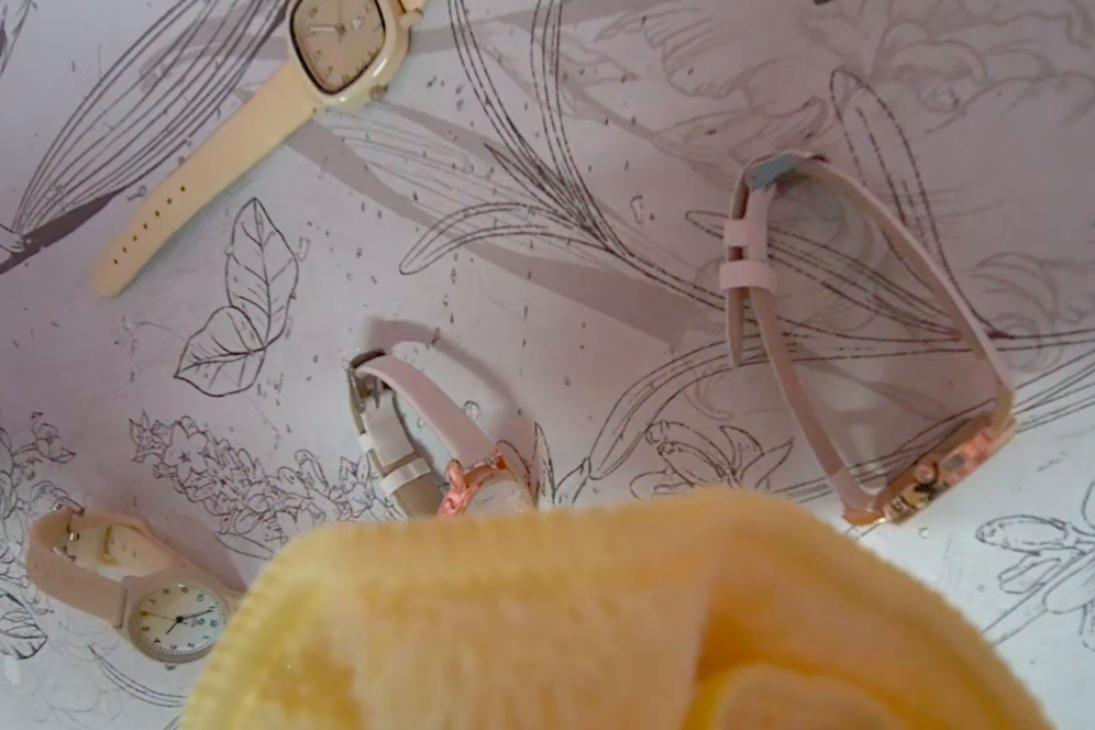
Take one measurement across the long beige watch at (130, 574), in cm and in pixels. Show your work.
Real size ≈ 3.1 cm
Edges: (104, 619), (154, 536)
Size in pixels = √((154 - 104)² + (619 - 536)²) = 97 px
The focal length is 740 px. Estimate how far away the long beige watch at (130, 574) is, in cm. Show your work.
Depth = focal length × real size / size in pixels = 740 × 3.1 / 97 = 23.6 cm
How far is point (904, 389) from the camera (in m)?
0.166
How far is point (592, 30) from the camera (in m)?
0.182
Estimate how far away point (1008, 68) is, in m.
0.151
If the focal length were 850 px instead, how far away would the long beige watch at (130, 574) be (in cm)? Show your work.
Depth = focal length × real size / size in pixels = 850 × 3.1 / 97 = 27.2 cm
